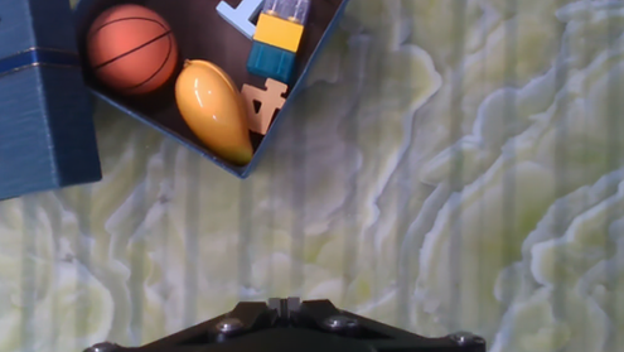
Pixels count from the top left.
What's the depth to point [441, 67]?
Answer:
17.2 in
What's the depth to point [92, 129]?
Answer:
13.7 in
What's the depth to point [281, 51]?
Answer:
15.6 in
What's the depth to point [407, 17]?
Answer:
17.0 in
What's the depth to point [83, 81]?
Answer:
13.6 in
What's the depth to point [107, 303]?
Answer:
16.9 in
